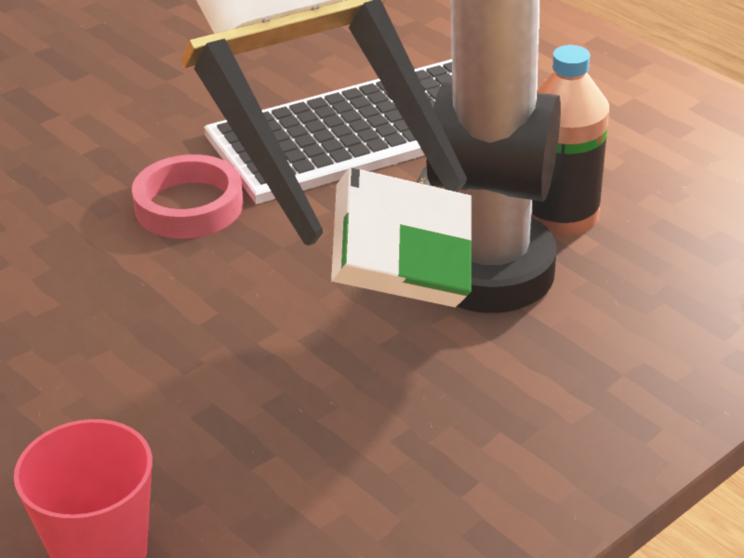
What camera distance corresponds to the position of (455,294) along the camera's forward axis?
2.654 feet

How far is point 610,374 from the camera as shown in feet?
3.726

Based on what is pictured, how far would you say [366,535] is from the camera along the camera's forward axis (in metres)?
1.011

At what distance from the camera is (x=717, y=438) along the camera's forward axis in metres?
1.078

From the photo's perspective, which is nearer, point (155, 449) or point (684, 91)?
point (155, 449)

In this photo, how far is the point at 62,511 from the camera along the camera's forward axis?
1.000 m

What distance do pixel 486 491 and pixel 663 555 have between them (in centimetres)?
111.3

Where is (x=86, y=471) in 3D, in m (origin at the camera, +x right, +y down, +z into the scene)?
(-0.196, 0.133, 0.999)

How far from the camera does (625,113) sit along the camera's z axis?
1433 millimetres

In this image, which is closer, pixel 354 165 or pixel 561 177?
pixel 561 177

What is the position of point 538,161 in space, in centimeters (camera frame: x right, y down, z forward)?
(12.6, -9.0, 110.7)

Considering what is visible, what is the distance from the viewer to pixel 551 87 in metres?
1.211

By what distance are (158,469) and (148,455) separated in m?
0.112

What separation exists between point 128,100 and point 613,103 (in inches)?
19.17

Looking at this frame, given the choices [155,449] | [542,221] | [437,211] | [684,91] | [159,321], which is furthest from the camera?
[684,91]

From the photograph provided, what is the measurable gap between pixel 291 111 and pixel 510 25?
0.428 m

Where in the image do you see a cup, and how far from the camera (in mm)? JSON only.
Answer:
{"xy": [86, 484], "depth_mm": 1004}

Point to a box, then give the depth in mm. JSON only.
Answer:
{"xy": [402, 238], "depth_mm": 803}

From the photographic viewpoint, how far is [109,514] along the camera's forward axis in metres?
0.920
